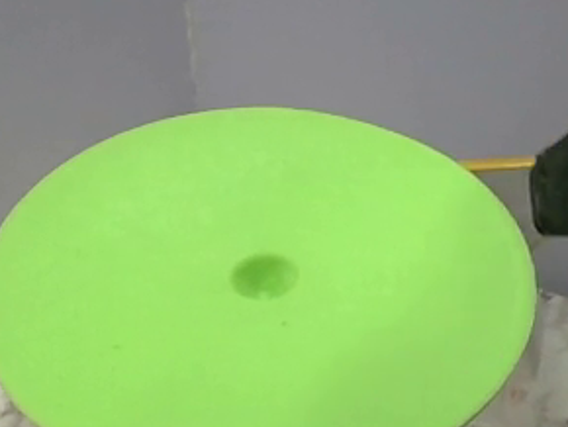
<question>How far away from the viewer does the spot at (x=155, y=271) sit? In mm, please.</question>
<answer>approximately 107 millimeters</answer>
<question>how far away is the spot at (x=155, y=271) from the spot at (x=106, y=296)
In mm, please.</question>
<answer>approximately 8 millimeters</answer>
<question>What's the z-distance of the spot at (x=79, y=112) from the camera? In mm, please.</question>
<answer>approximately 785 millimeters</answer>
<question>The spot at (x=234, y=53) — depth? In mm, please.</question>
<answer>approximately 882 millimeters</answer>
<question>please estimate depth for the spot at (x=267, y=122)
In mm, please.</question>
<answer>approximately 133 millimeters</answer>
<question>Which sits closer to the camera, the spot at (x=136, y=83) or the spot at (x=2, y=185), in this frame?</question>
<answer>the spot at (x=2, y=185)</answer>
